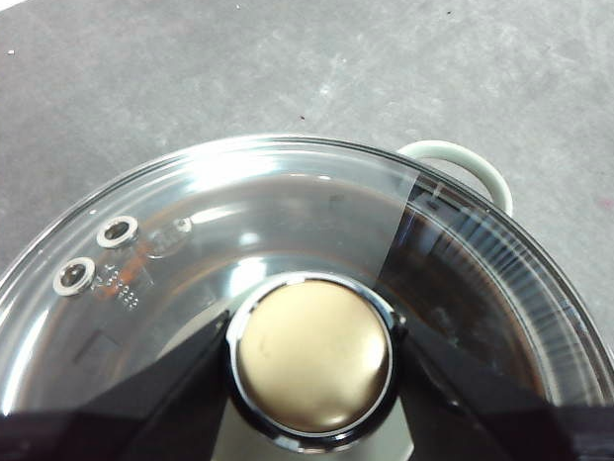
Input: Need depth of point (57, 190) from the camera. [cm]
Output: 35.9 cm
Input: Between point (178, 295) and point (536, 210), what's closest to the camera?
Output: point (178, 295)
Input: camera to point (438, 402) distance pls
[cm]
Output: 9.7 cm
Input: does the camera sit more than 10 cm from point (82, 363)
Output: yes
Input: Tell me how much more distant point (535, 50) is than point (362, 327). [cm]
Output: 36.4 cm
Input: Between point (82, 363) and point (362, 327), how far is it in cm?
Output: 13.0 cm
